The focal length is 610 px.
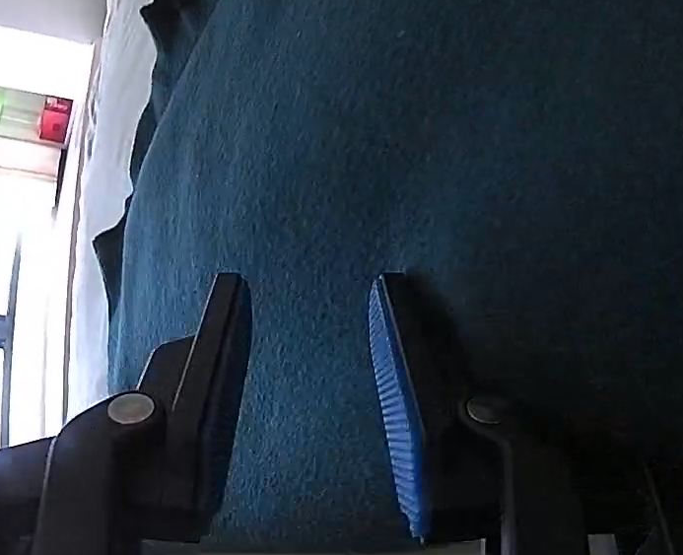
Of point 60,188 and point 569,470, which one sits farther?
point 60,188

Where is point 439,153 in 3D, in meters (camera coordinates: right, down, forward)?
(0.020, -0.025, 0.120)

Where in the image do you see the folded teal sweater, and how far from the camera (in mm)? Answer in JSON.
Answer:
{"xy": [673, 14], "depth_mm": 76}

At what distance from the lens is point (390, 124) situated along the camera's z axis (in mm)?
133

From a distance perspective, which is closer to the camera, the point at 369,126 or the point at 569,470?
the point at 569,470

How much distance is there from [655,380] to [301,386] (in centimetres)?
10.0

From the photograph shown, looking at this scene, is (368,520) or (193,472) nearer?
(193,472)

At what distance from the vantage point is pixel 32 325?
7.525 feet

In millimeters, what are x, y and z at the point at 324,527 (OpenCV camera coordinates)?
(-4, 66, 149)

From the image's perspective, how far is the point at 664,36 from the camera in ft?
0.256

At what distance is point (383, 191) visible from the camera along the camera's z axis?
5.31 inches

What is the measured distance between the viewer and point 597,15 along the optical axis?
0.088 m

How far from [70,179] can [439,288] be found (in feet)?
7.095

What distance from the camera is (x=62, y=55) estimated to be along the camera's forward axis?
6.445 feet

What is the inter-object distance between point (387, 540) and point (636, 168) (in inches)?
3.90

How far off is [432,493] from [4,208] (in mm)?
2888

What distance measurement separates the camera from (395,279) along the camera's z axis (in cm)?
12.0

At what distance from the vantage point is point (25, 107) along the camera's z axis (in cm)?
235.8
